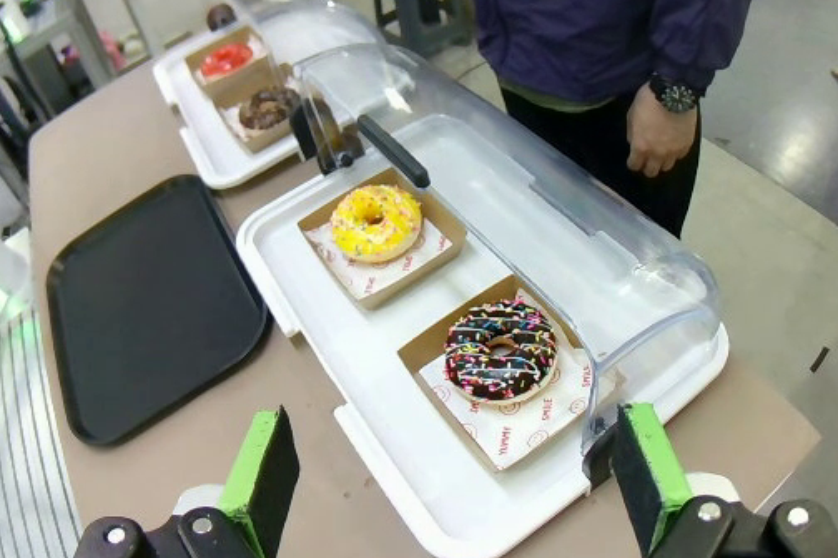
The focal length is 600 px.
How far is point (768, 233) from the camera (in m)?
1.640
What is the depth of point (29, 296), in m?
0.839
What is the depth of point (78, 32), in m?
2.044
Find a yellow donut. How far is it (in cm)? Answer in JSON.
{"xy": [376, 221], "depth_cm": 62.8}
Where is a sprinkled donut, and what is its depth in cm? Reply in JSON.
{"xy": [501, 354], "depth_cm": 48.4}
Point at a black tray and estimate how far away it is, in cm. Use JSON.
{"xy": [157, 309], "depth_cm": 60.5}
